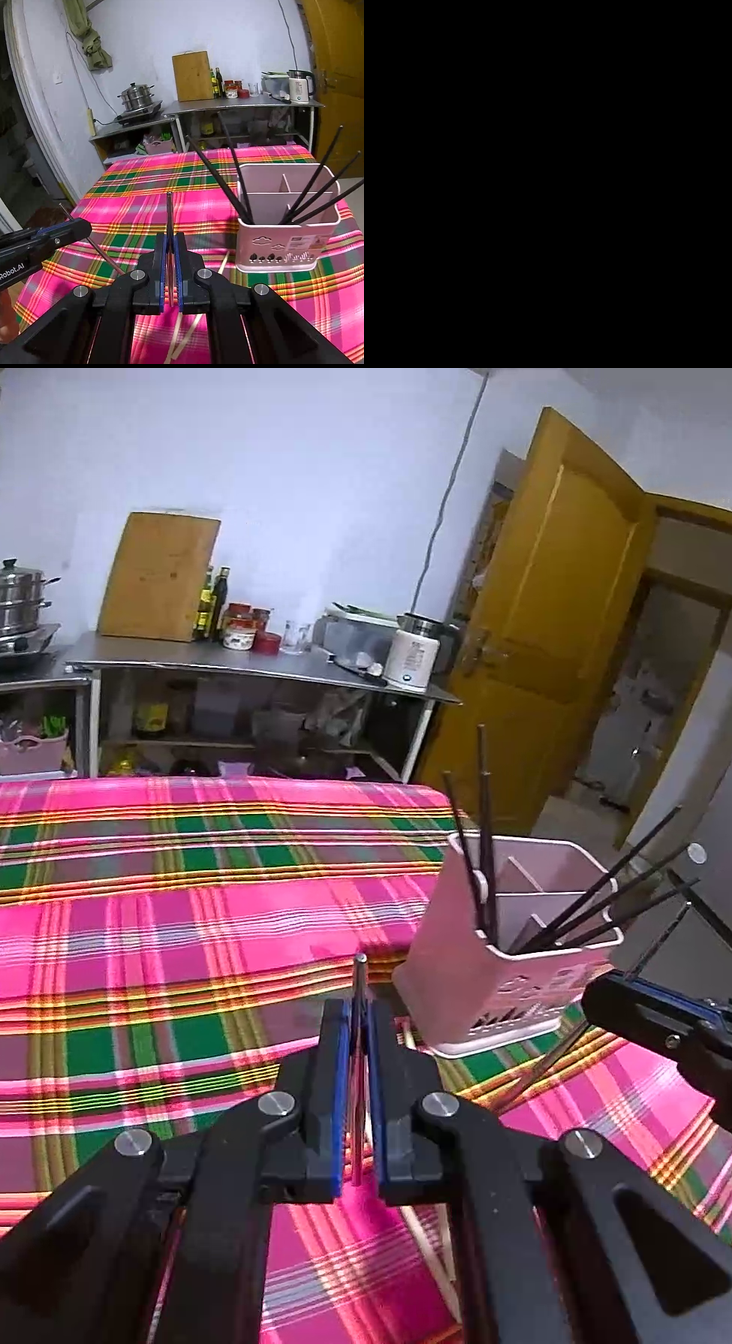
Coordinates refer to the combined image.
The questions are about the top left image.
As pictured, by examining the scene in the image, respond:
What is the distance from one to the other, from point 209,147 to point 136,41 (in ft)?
4.075

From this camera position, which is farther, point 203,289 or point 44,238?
point 44,238

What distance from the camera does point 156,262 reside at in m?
0.087

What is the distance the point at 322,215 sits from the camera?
0.217 m

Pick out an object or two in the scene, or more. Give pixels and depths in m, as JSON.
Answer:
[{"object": "pink divided utensil holder", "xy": [284, 242], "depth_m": 0.207}]

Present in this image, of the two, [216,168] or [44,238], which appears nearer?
[44,238]

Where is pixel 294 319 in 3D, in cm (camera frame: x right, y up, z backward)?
(4.5, -5.1, -4.5)

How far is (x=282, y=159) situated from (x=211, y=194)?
27.7 cm

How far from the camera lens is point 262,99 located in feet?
3.911

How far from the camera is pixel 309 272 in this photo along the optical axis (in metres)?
0.221

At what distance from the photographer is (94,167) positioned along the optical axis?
1.465 m

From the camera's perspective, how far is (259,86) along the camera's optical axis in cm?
136.4

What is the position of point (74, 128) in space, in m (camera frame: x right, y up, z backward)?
(-0.823, 0.432, -1.193)

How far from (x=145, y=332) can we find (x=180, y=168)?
47.0cm

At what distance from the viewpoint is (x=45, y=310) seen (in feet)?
0.738

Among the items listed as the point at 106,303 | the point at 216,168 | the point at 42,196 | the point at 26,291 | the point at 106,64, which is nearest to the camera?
the point at 106,303

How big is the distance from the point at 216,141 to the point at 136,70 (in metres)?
1.015

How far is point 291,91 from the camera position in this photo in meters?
0.994
